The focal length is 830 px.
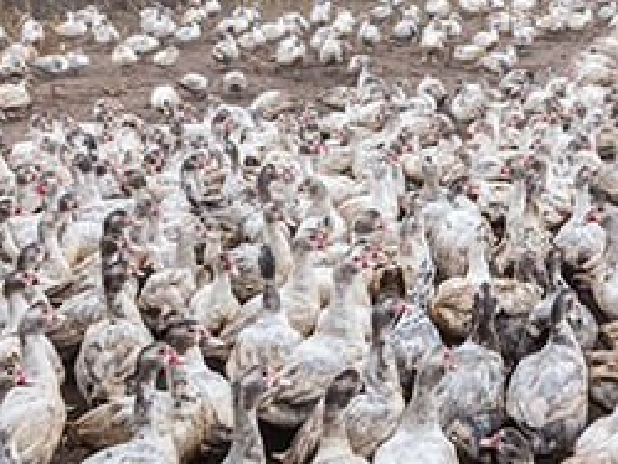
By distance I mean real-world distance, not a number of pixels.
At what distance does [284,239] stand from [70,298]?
1805mm

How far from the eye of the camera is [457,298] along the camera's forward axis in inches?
246

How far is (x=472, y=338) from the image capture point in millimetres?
5408

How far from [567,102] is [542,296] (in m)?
5.69

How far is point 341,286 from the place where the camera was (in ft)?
18.5

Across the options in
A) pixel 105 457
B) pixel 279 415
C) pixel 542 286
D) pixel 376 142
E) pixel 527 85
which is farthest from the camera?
pixel 527 85

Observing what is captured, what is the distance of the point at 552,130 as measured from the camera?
989 cm

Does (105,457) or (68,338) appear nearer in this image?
(105,457)

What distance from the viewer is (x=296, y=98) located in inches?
548

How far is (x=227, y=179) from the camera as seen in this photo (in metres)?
8.90

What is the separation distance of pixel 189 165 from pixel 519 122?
4.30 meters

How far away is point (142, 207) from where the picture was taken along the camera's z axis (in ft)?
24.8

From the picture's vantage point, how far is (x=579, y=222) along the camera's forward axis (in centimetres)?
725

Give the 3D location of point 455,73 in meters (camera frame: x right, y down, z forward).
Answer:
(2.74, -2.96, 15.25)

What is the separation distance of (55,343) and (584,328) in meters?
3.90

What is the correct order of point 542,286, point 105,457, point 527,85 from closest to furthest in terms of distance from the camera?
point 105,457 < point 542,286 < point 527,85

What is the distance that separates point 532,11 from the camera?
18.6 meters

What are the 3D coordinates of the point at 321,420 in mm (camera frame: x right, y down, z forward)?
(78, 1058, 4669)

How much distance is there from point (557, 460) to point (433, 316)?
163cm

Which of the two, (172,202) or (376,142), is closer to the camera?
(172,202)

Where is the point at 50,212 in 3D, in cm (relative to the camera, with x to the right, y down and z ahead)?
(-231, -18, 768)

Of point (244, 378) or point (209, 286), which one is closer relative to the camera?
point (244, 378)

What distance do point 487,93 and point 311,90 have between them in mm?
3069
